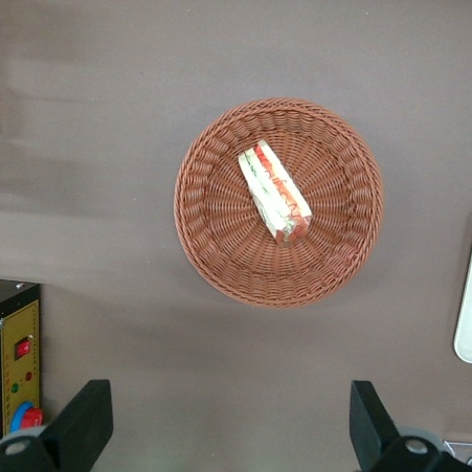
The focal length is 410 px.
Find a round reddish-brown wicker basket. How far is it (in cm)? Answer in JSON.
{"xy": [230, 246], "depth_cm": 62.0}
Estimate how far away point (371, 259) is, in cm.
64.0
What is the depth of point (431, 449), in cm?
10.3
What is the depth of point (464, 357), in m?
0.668
